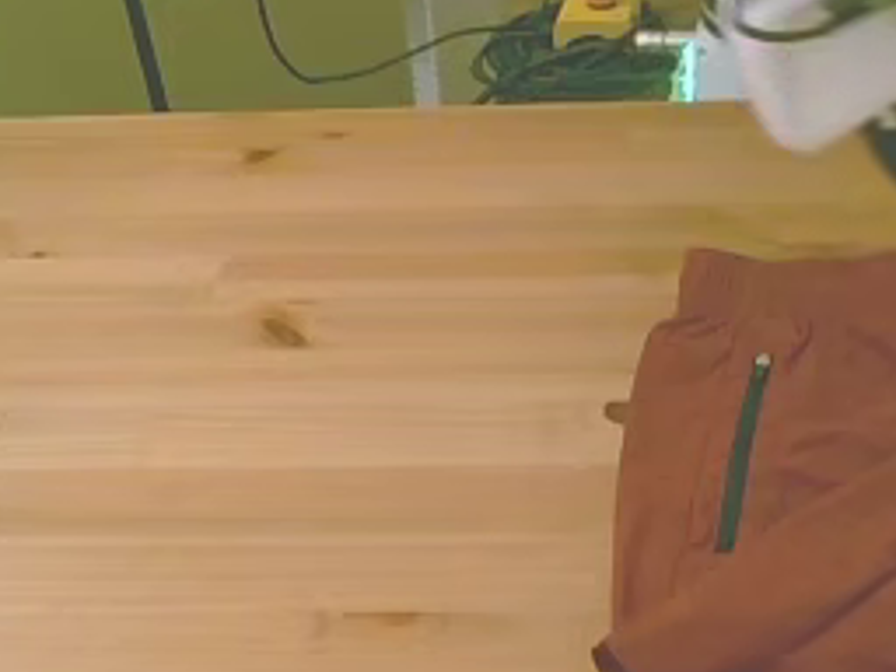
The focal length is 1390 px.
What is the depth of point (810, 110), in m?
0.58
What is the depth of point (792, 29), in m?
0.56
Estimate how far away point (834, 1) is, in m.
0.56
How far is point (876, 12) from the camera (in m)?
0.57
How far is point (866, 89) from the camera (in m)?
0.58
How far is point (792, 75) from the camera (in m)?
0.57
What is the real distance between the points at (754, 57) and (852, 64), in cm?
4.4
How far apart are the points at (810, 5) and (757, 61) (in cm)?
3.2
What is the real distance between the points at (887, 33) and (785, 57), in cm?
4.4
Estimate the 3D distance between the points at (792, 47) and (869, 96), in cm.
4.1
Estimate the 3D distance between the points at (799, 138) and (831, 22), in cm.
5.0
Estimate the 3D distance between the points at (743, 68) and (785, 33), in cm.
2.2
